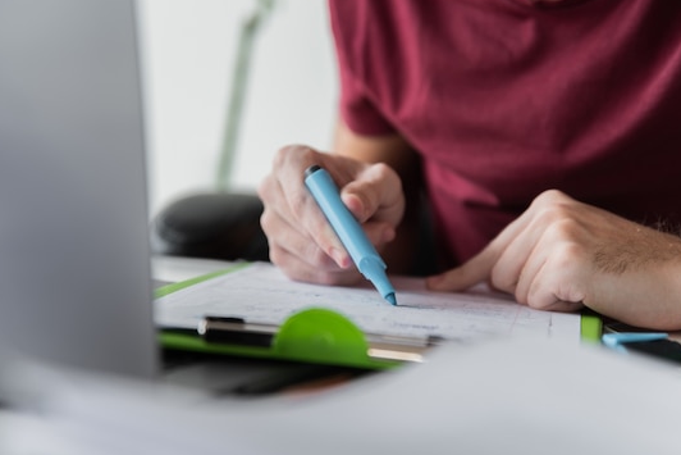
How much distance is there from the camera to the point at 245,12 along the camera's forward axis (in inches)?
93.5

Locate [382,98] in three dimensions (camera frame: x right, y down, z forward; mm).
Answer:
(51, -159, 1082)

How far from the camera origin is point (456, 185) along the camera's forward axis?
1065mm

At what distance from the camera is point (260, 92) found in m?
2.41

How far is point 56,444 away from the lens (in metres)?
0.28

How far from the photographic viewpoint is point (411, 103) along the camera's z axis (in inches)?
41.1

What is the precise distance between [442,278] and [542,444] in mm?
474

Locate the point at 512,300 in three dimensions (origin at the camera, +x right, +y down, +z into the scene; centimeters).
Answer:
(14, 6, 71)

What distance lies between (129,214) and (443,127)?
0.69 metres

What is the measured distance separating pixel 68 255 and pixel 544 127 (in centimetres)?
68

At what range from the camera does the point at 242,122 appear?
8.01ft

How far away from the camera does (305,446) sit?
254mm

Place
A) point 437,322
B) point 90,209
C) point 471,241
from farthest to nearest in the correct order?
point 471,241 → point 437,322 → point 90,209

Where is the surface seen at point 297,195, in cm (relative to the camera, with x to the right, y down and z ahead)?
(-4, -3, 75)

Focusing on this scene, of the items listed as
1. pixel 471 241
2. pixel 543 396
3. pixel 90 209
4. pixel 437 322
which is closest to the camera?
pixel 543 396

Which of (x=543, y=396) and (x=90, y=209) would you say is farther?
(x=90, y=209)

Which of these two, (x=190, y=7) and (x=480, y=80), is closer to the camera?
(x=480, y=80)

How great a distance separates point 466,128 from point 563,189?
0.13m

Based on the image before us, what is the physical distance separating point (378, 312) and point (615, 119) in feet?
1.47

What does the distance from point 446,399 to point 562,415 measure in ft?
0.13

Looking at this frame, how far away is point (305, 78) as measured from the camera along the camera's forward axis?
2361 millimetres

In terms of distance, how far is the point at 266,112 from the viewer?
7.91 feet

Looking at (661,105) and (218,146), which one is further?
(218,146)
